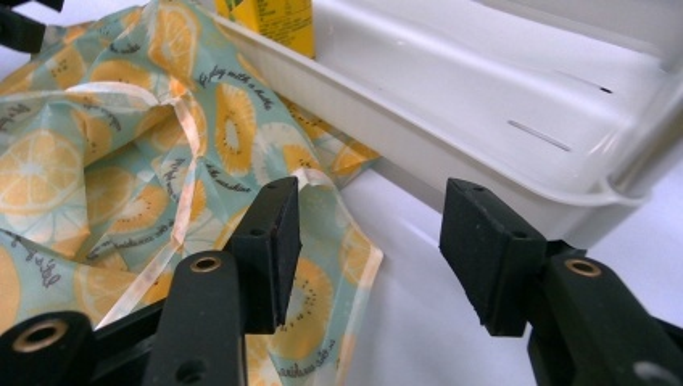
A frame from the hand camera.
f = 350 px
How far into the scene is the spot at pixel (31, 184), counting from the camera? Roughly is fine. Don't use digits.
Eight inches.
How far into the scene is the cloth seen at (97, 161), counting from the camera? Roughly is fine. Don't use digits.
Nine inches.
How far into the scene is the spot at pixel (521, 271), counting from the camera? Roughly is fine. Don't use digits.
Three inches.
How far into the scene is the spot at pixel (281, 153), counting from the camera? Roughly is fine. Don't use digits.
Six inches.
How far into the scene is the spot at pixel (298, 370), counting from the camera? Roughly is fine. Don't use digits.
Six inches.
